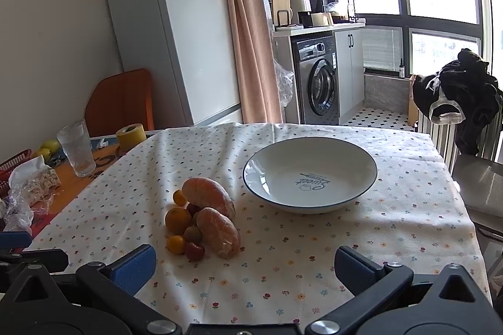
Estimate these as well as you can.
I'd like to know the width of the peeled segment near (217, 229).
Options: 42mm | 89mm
42mm
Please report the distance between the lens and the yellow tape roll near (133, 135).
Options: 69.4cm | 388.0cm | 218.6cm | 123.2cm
69.4cm
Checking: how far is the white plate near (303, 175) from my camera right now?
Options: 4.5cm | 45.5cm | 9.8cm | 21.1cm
45.5cm
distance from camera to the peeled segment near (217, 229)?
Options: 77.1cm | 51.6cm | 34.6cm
34.6cm
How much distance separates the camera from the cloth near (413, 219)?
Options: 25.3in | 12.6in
12.6in
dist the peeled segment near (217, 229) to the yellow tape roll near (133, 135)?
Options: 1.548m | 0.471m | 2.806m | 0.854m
0.471m
